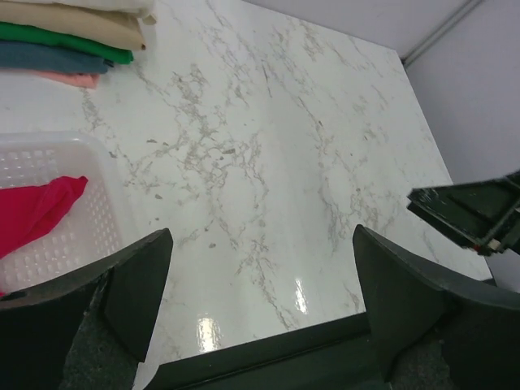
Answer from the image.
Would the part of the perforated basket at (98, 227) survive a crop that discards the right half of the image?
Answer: yes
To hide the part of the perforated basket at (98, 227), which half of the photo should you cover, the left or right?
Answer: left
